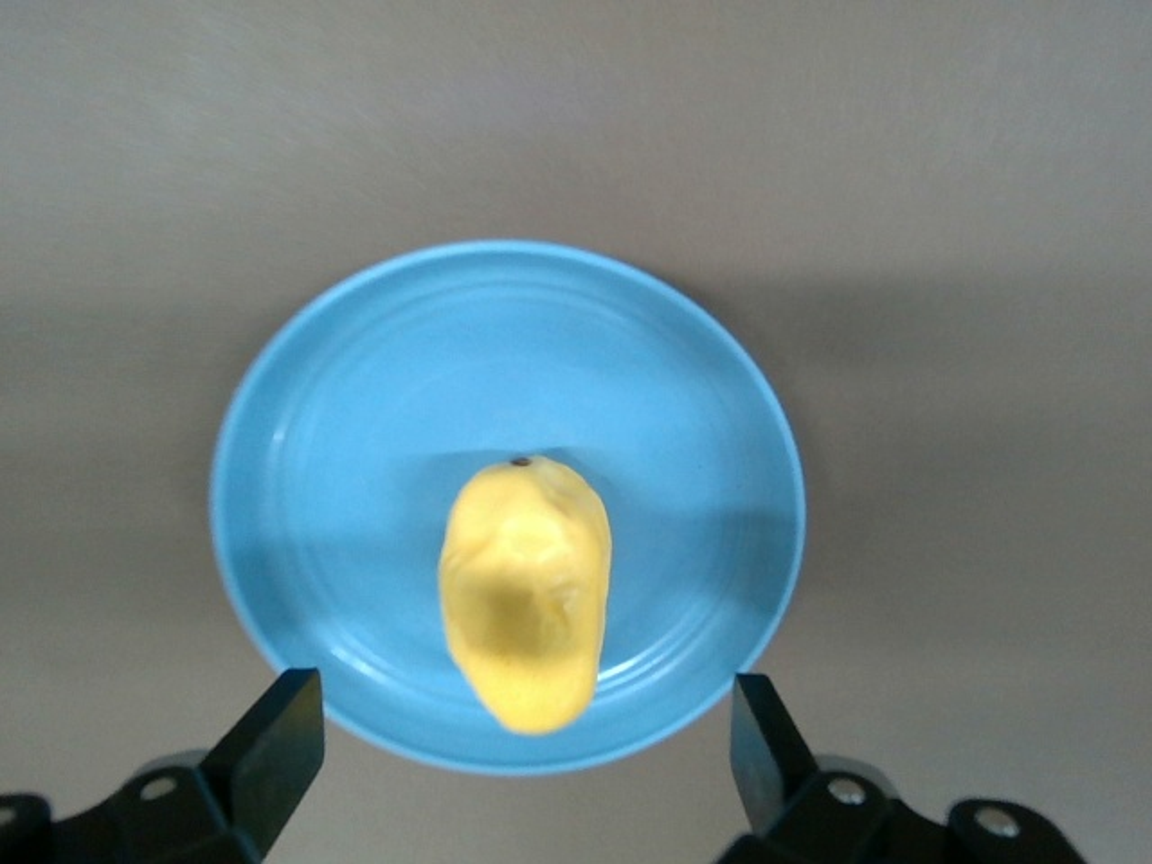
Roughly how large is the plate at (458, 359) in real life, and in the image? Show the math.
Real size ≈ 19.7 cm
Edge pixels: (211, 507), (803, 507)
Apparent size = 803 - 211 = 592 px
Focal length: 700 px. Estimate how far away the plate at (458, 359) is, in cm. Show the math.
Distance = focal length × real size / apparent size = 700 × 19.7 / 592 = 23.3 cm
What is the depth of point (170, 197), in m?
0.22
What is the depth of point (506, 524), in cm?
20.9
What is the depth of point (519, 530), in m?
0.21
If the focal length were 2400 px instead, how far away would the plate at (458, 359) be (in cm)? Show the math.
Distance = focal length × real size / apparent size = 2400 × 19.7 / 592 = 79.9 cm
